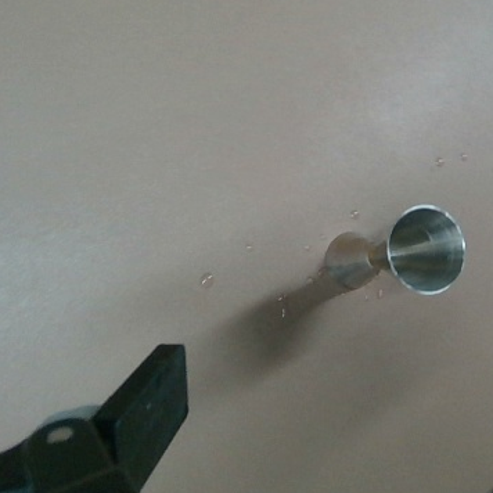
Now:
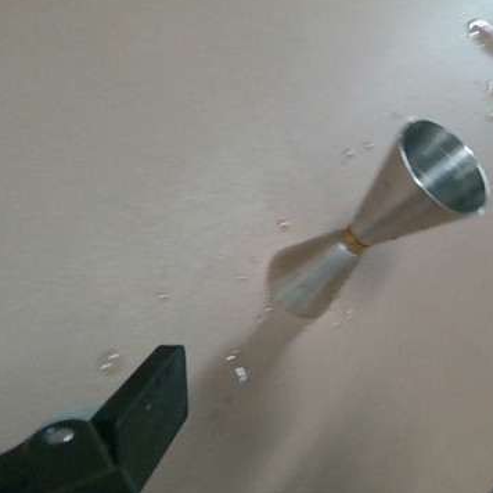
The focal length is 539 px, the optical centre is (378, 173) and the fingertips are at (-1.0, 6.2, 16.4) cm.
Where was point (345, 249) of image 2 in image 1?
[368, 262]
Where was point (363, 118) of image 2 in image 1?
[469, 128]
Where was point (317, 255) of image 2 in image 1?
[354, 254]
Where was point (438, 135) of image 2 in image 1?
[428, 220]
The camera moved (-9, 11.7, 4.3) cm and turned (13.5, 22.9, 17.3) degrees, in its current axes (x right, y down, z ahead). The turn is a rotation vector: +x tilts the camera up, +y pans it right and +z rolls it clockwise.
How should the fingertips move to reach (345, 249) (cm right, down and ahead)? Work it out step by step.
Same point in image 1: (368, 262)
Lens distortion: small
Without the rotation = (368, 262) rotated by (-13.5, -22.9, -17.3) degrees = (186, 449)
Shift in y = 449 - 249 = 200 px
Pixels from centre = 449 - 173 = 276 px
Depth = (focal length * move down - pixels from centre * move ahead) / shift = (539 * 11.7 - 276 * 4.3) / 200 = (6306.3 - 1186.8) / 200 = 5119.5 / 200 = 25.6 cm
Right of the camera = (x - centre x) * depth / focal length = (345 - 378) * 25.6 / 539 = -1.6 cm
Down from the camera = (y - centre y) * depth / focal length = (249 - 173) * 25.6 / 539 = 3.6 cm
From the fingertips = (right, down, depth) - fingertips = (-1.6, 3.6, 25.6) - (-1.0, 6.2, 16.4) = (-0.6, -2.6, 9.2) cm
Between the fingers? no
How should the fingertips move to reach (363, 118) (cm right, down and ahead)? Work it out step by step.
Same point in image 1: (469, 128)
Lens distortion: small
Without the rotation = (469, 128) rotated by (-13.5, -22.9, -17.3) degrees = (254, 264)
Shift in y = 264 - 118 = 146 px
Pixels from centre = 264 - 173 = 91 px
Depth = (focal length * move down - pixels from centre * move ahead) / shift = (539 * 11.7 - 91 * 4.3) / 146 = (6306.3 - 391.3) / 146 = 5915 / 146 = 40.5 cm
Right of the camera = (x - centre x) * depth / focal length = (363 - 378) * 40.5 / 539 = -1.1 cm
Down from the camera = (y - centre y) * depth / focal length = (118 - 173) * 40.5 / 539 = -4.1 cm
From the fingertips = (right, down, depth) - fingertips = (-1.1, -4.1, 40.5) - (-1.0, 6.2, 16.4) = (-0.1, -10.3, 24.1) cm
Between the fingers? no
